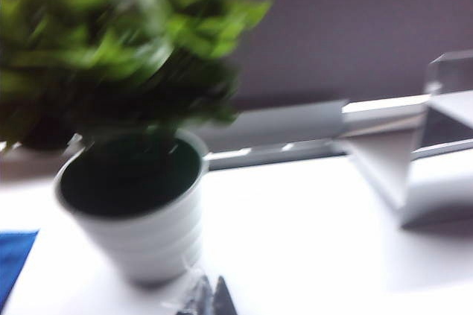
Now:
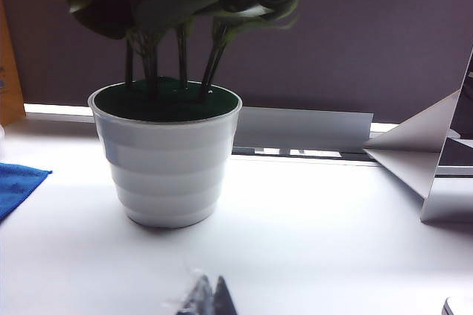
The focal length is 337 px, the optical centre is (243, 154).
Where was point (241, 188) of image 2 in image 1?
[225, 216]
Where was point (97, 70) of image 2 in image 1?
hidden
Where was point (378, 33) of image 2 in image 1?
[343, 17]
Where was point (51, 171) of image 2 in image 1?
[38, 231]
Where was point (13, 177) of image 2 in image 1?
[5, 247]
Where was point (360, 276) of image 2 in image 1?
[341, 308]
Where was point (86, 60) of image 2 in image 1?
hidden
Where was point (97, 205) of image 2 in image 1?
[90, 265]
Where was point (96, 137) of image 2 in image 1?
hidden
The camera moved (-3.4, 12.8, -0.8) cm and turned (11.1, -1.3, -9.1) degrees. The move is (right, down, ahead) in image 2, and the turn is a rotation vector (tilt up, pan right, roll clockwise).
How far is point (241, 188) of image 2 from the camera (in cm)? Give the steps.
Match in image 1: (225, 216)
Lens distortion: small
Without the rotation = (225, 216) rotated by (-11.1, 1.3, 9.1) degrees = (216, 283)
Disparity in y = 283 − 188 = 95 px
Pixels from centre = 283 − 154 = 129 px
Depth = (focal length × move down − pixels from centre × move ahead) / disparity = (337 × 12.8 − 129 × (-0.8)) / 95 = (4313.6 − (-103.2)) / 95 = 4416.8 / 95 = 46.5 cm
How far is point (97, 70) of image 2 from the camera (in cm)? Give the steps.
Match in image 1: hidden, so can't triangulate
Estimated depth ≈ 63.6 cm
